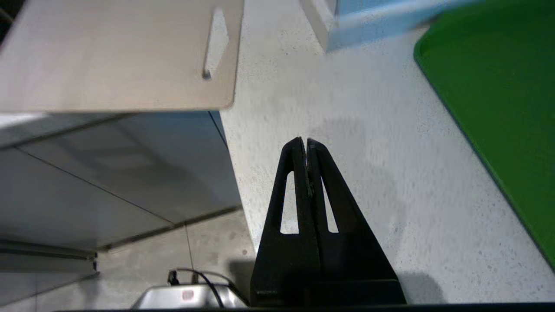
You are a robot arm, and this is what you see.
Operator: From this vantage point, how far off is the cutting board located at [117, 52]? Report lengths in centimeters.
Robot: approximately 43.4cm
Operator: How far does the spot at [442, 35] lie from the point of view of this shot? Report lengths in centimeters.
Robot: approximately 41.1cm
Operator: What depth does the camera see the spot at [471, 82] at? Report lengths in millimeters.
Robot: approximately 387mm
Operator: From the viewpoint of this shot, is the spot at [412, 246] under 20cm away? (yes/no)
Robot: no
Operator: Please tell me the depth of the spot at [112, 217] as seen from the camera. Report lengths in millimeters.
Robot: approximately 839mm
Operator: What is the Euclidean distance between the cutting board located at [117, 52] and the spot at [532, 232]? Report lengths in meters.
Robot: approximately 0.591m
